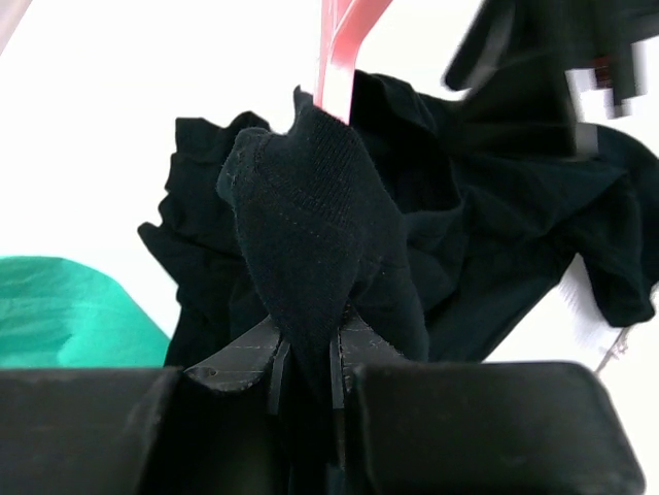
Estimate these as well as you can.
The camera depth at the spot at (x=335, y=190) is 10.0cm.
The camera depth at the spot at (x=334, y=344) is 9.2cm.
The camera depth at the spot at (x=218, y=223) is 39.0cm.
